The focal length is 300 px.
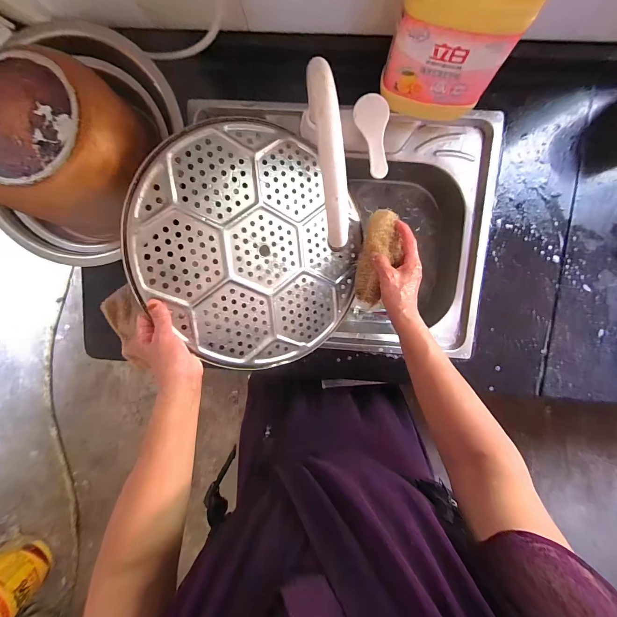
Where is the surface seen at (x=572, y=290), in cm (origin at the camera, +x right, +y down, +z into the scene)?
(45.9, -3.2, 52.2)

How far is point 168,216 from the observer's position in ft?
1.34

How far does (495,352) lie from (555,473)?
3.967 feet

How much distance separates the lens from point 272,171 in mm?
466

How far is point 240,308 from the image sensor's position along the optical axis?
1.542ft

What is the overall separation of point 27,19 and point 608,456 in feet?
6.85

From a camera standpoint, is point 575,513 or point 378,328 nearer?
point 378,328

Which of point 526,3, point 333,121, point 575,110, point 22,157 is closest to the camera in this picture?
point 333,121

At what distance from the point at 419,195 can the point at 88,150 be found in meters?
0.55

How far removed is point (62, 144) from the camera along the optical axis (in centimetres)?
36.5

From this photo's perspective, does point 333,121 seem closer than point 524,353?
Yes

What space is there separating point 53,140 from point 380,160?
419 millimetres

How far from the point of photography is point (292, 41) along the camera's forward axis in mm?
512

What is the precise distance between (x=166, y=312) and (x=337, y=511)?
0.31 m

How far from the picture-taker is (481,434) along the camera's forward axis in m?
0.35

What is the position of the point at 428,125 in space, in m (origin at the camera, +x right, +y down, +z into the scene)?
(0.201, -0.305, 0.501)

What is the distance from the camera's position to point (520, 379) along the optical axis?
55.2 centimetres

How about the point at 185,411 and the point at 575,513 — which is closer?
the point at 185,411

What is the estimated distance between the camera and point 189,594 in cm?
24.3

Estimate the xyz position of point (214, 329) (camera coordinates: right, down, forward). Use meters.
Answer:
(-0.142, 0.031, 0.454)

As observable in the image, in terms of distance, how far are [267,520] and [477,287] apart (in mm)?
479

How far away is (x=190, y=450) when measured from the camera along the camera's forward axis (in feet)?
1.28

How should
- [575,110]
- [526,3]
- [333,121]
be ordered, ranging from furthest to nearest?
[575,110], [526,3], [333,121]
